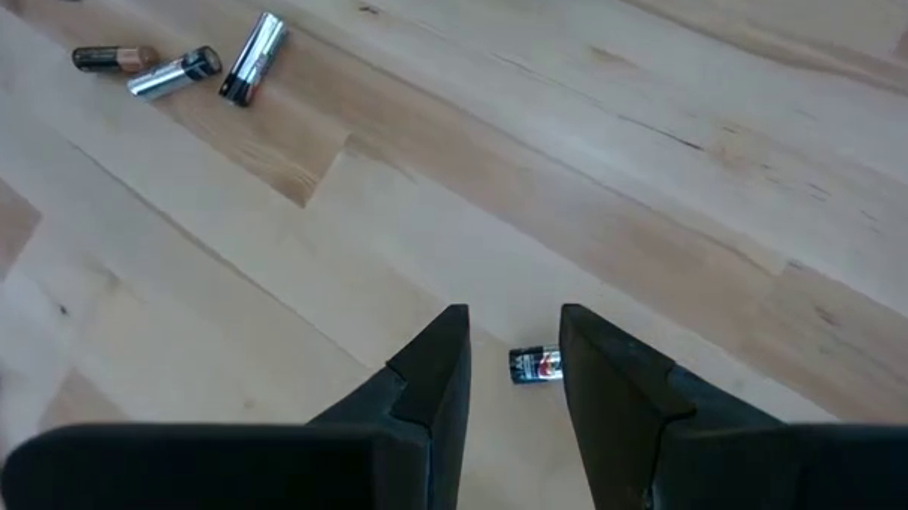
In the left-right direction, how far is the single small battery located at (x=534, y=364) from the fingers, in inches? 0.7 inches to the right
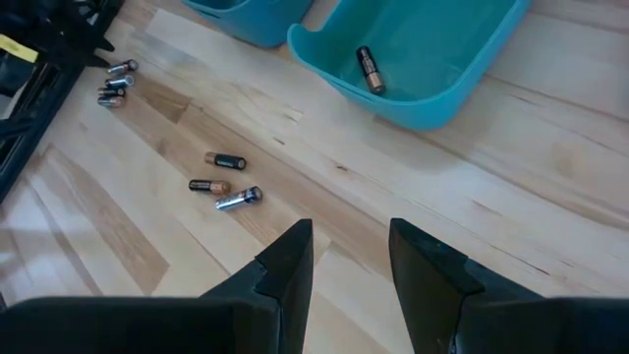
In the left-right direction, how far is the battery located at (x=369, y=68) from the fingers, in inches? 1.4 inches to the right
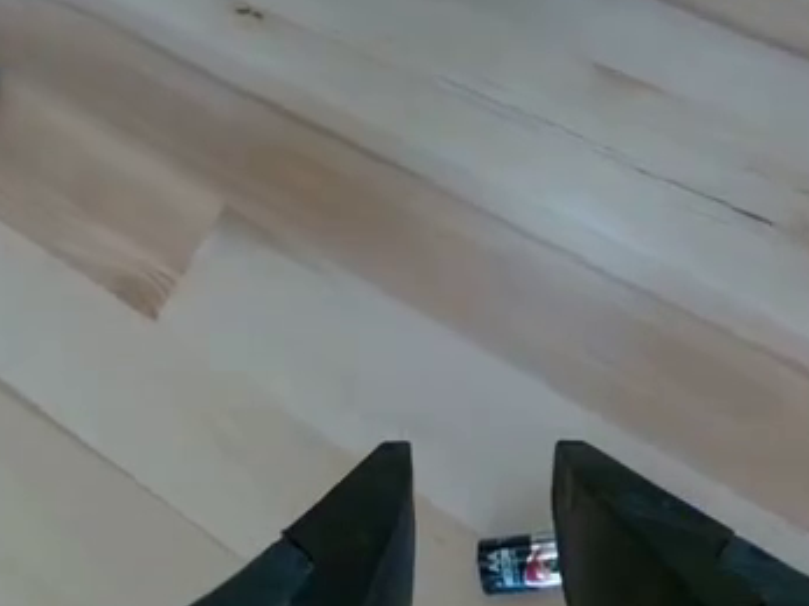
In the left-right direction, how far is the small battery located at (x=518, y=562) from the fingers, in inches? 0.7 inches to the right
